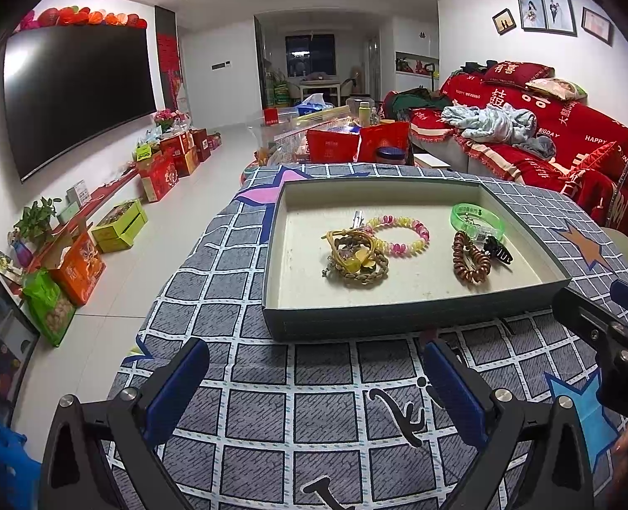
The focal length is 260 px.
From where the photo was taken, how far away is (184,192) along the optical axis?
6.201ft

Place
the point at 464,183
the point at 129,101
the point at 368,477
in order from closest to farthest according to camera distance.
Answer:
the point at 368,477 → the point at 464,183 → the point at 129,101

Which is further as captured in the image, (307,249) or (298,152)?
(298,152)

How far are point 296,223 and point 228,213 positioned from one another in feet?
0.353

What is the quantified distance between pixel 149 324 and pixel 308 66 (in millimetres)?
5996

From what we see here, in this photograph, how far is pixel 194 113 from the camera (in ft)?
12.550

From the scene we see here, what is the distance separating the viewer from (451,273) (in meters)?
0.219

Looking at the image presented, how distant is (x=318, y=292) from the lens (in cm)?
21.4

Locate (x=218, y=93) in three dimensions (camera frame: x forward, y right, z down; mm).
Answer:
(3728, -1723, -2939)

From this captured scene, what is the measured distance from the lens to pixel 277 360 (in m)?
0.165

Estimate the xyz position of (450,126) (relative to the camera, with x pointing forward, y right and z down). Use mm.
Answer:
(1511, 992, -955)

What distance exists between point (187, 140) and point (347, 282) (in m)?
2.610

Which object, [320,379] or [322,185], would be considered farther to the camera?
[322,185]

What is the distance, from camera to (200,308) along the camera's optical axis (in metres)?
0.206

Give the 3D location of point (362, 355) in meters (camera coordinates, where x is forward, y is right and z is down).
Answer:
(0.165, 0.033, 0.069)

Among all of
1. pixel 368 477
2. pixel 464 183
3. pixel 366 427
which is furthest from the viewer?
pixel 464 183

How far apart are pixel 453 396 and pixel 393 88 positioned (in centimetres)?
507.4

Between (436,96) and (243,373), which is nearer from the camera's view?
(243,373)

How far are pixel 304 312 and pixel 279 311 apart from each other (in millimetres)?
15

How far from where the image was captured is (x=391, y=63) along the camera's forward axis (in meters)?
3.597

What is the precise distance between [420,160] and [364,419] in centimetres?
182.3

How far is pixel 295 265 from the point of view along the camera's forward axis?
243 mm

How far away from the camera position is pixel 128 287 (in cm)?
104.3
